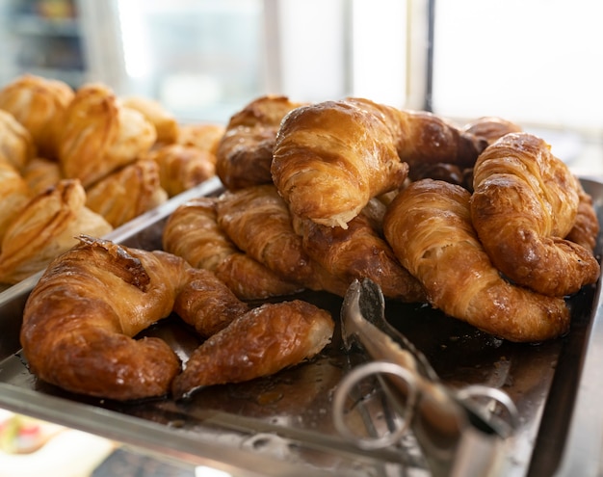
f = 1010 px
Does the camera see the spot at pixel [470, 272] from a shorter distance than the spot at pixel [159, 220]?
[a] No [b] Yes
[b] Yes
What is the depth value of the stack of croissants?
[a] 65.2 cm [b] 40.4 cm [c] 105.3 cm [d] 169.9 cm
[a] 65.2 cm
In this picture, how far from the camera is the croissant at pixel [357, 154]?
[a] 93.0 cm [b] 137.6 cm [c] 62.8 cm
[c] 62.8 cm
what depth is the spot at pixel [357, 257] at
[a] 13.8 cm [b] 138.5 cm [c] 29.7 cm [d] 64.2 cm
[d] 64.2 cm
